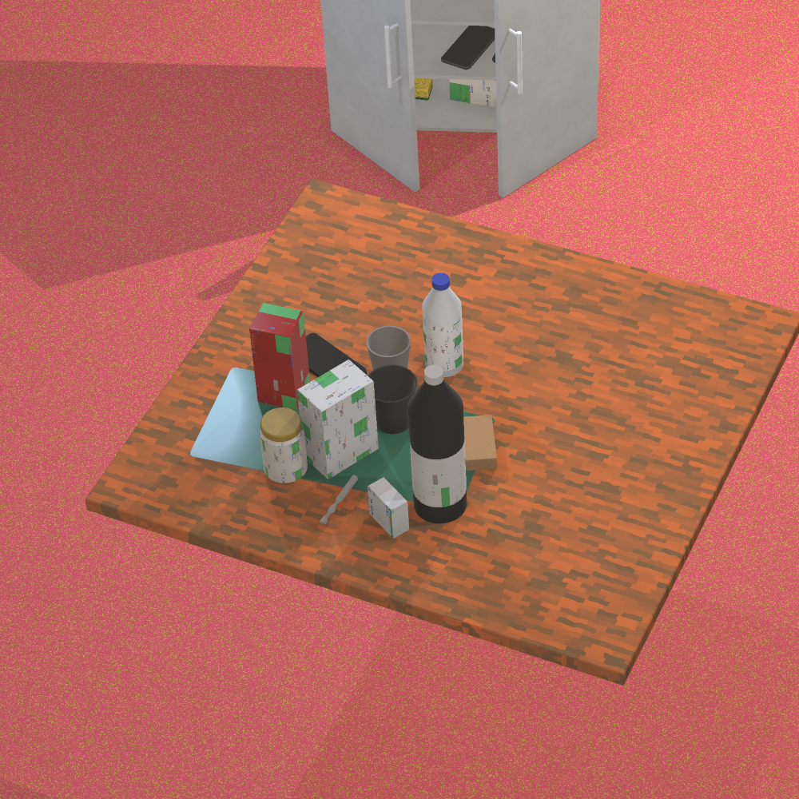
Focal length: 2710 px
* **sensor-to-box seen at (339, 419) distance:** 4.4 m
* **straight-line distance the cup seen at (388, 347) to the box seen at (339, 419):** 0.3 m
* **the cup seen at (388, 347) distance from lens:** 4.6 m
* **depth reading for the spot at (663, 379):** 4.6 m
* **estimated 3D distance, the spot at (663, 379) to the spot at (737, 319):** 0.2 m
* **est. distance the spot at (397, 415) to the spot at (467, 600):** 0.4 m
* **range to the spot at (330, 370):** 4.5 m
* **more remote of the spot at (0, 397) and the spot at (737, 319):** the spot at (0, 397)
